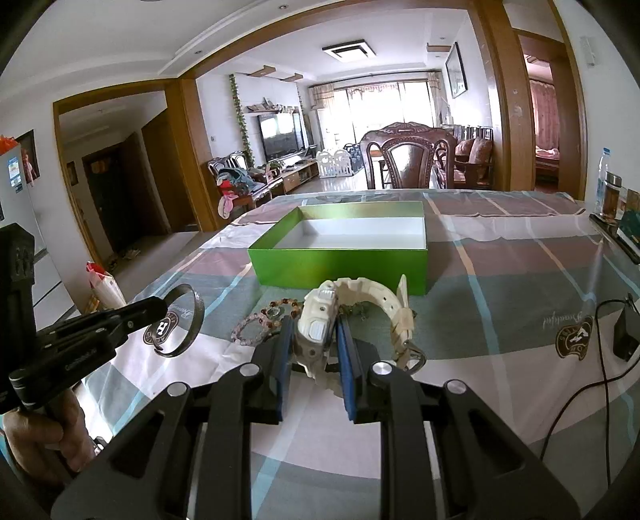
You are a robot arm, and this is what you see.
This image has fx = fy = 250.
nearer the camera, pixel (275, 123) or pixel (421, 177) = Pixel (421, 177).
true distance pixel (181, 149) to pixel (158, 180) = 1.03 metres.
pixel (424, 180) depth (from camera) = 0.99 metres.
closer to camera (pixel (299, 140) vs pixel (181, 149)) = Pixel (181, 149).
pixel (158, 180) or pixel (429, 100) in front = Pixel (158, 180).
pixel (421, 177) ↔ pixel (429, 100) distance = 5.28 metres.
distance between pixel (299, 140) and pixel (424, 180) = 4.94 metres.
